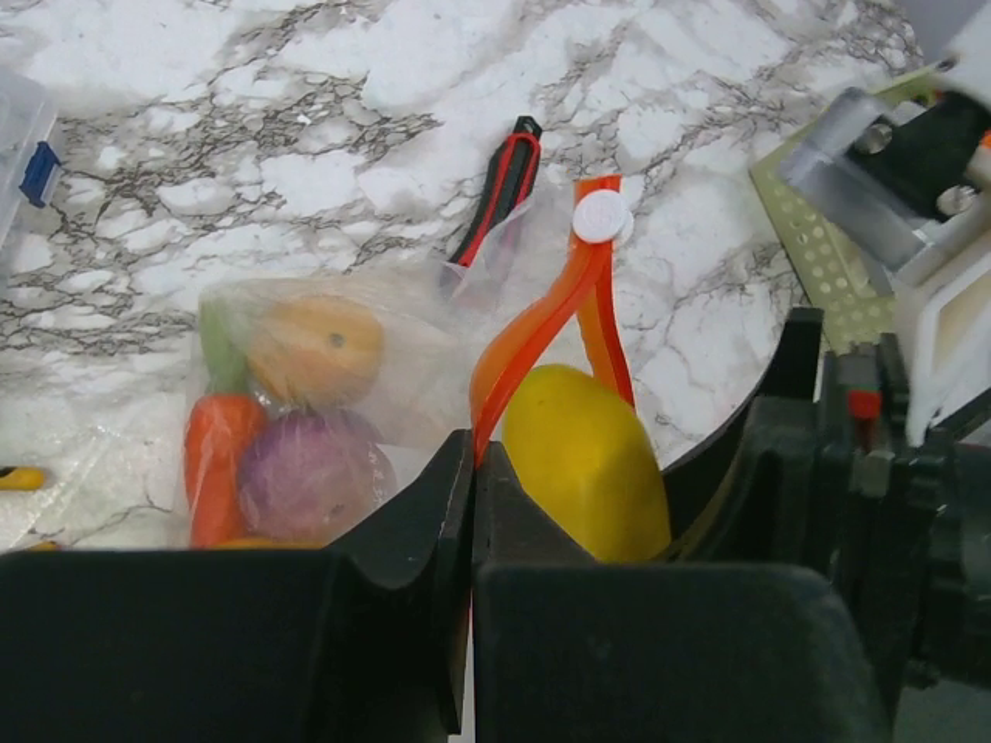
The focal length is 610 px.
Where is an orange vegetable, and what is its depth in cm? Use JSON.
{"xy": [225, 421], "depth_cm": 30.3}
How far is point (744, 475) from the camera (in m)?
0.11
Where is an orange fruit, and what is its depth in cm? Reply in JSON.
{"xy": [318, 347], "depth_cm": 34.8}
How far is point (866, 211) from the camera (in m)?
0.13
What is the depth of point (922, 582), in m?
0.12
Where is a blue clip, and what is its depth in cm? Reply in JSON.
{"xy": [42, 163], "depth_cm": 29.4}
